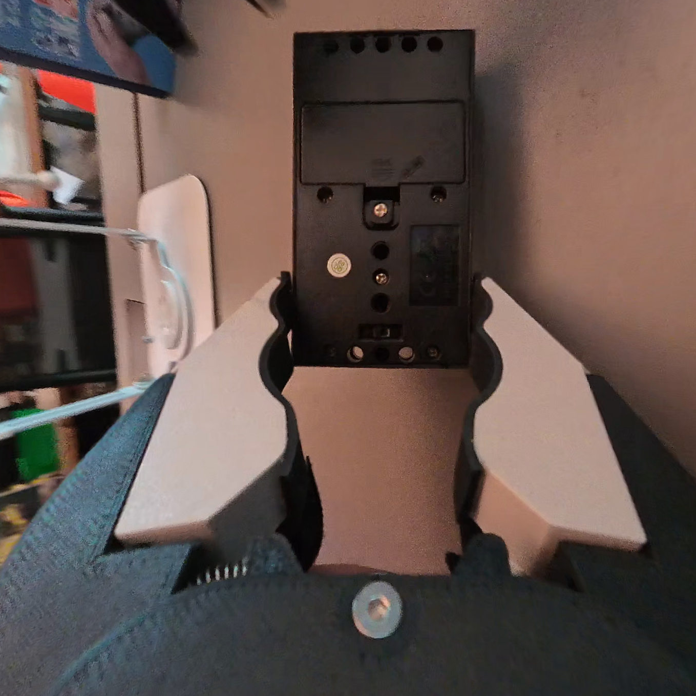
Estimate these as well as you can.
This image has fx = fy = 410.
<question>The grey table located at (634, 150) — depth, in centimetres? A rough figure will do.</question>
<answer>10 centimetres.</answer>
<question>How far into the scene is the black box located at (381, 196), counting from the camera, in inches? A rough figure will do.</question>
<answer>5 inches.</answer>
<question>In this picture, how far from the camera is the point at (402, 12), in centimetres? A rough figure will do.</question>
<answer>16 centimetres.</answer>
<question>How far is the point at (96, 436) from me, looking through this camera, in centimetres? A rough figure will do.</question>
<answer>187 centimetres.</answer>
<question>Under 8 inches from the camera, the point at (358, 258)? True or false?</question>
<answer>True.</answer>
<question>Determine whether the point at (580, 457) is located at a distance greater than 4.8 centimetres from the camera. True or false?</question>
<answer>True.</answer>
